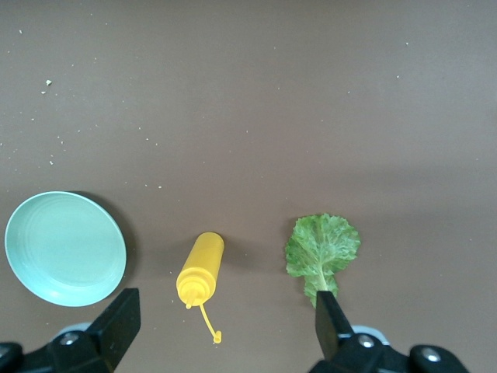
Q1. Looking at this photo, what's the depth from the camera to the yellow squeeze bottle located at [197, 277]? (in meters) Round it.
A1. 0.35 meters

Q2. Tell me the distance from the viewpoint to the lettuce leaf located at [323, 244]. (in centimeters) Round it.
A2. 47 centimeters

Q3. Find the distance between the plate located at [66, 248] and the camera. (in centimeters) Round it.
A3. 50 centimeters

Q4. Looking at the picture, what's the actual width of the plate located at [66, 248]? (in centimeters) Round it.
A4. 20 centimeters

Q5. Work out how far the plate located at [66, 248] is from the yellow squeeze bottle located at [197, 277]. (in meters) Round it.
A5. 0.29 meters

